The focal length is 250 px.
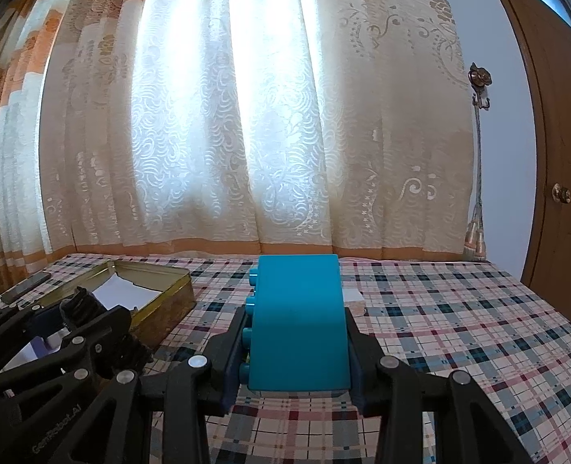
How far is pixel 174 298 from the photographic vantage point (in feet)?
0.951

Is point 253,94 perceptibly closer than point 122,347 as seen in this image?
No

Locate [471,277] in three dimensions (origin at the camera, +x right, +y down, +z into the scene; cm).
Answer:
(36.2, 8.2, 38.2)

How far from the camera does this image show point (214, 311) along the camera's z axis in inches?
12.88

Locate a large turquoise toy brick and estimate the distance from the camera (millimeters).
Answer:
(299, 319), 96 millimeters

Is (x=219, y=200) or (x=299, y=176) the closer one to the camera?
(x=299, y=176)

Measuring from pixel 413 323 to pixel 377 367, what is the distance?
25.9 cm

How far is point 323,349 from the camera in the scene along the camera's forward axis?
0.282 feet

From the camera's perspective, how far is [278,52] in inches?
15.29

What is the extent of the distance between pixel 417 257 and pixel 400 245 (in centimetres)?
5.0

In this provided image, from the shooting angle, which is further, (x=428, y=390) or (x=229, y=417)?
(x=229, y=417)

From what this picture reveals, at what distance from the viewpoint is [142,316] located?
228 mm

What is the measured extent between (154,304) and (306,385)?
0.236m

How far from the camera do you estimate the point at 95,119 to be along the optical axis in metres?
0.452

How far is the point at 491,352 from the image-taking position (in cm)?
19.1

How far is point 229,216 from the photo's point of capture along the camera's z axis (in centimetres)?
50.4

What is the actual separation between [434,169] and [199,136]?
1.568 feet

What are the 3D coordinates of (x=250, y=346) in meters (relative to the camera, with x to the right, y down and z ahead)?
(-0.014, 0.043, 0.087)
